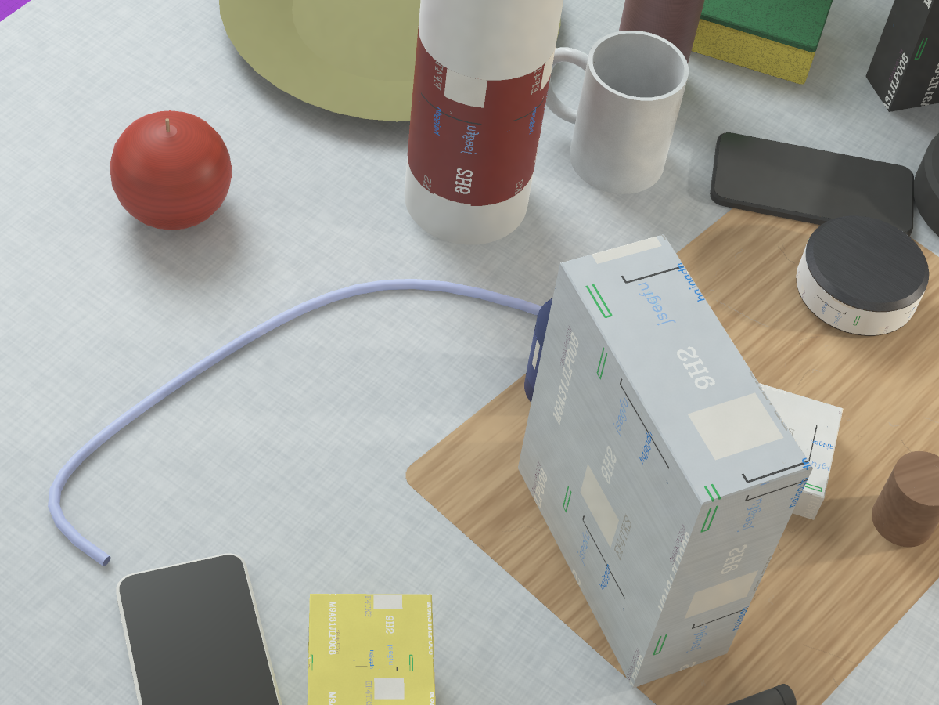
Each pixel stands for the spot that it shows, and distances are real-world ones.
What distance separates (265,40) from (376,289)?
0.245m

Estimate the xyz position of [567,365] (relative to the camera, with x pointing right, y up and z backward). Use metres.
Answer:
(0.054, -0.007, -0.904)

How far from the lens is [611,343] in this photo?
0.843m

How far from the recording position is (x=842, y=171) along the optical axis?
1.205m

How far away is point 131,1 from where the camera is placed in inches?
49.55

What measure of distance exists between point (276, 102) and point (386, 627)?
18.83 inches

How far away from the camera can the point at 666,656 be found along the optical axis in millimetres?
928

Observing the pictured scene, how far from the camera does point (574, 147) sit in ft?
3.881

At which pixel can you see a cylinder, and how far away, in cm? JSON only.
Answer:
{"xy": [909, 500], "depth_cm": 98.8}

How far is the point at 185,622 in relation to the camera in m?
0.938

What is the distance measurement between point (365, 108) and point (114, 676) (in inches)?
18.23

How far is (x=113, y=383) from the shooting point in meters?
1.044

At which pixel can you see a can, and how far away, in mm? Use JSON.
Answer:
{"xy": [861, 276], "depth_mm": 1109}

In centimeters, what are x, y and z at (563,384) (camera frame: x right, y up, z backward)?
(5.2, -1.8, -91.8)

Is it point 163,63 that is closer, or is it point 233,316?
point 233,316

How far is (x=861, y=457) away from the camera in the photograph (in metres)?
1.061

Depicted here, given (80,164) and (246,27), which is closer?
(80,164)

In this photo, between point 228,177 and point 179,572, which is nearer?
point 179,572

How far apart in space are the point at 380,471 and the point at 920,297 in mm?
385
